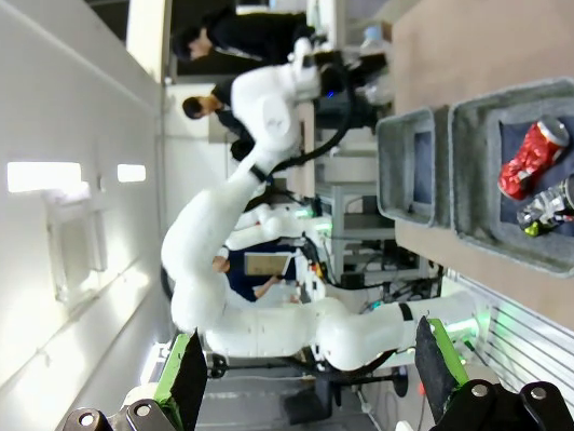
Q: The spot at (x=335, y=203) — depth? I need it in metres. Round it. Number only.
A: 2.3
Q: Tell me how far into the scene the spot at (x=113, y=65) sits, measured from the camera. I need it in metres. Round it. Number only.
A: 3.6
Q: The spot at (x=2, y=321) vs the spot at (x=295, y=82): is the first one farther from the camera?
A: Yes.
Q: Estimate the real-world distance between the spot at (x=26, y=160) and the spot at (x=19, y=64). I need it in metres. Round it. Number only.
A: 0.6
